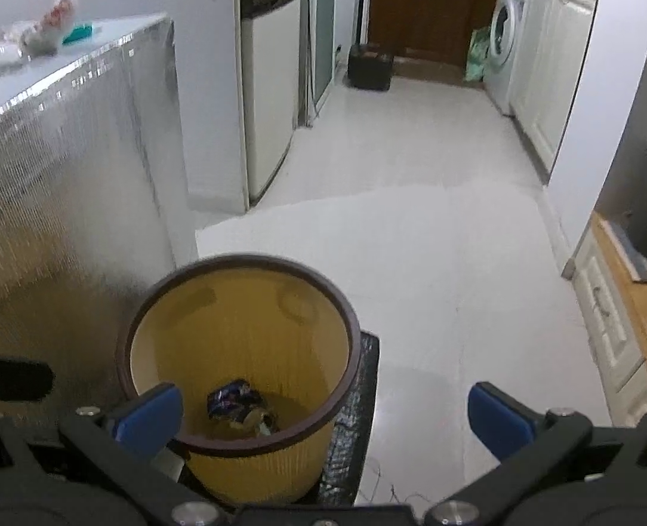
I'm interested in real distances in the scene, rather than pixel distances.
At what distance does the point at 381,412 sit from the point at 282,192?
0.903 metres

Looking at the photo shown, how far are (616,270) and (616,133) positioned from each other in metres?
0.381

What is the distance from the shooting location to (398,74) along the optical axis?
8.864 feet

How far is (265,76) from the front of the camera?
4.250 feet

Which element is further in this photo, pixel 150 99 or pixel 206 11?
pixel 206 11

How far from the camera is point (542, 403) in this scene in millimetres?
936

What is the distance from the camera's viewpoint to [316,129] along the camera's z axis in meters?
1.989

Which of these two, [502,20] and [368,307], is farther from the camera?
[502,20]

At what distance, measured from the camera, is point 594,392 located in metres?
0.954

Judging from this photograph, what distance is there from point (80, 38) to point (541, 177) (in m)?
1.780

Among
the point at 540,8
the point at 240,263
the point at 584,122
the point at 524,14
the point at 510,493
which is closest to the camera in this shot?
the point at 510,493

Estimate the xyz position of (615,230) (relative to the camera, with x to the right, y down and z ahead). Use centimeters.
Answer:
(80.6, -9.5, 103.8)

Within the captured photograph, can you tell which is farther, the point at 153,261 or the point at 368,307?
the point at 368,307

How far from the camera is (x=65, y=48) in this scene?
0.453 metres

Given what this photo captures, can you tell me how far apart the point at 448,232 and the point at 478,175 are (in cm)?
45.9

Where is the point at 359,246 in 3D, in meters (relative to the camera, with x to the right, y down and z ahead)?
(0.110, -0.049, 1.352)

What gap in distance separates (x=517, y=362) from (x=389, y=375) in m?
0.340

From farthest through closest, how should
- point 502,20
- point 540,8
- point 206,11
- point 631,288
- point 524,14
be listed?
point 502,20 > point 524,14 > point 540,8 > point 206,11 > point 631,288

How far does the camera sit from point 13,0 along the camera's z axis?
102.0 centimetres

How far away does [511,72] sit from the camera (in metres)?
2.107

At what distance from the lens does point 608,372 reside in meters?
0.939

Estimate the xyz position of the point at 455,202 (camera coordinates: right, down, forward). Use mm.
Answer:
(480, -224, 1568)

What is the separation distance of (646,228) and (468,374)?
617 mm
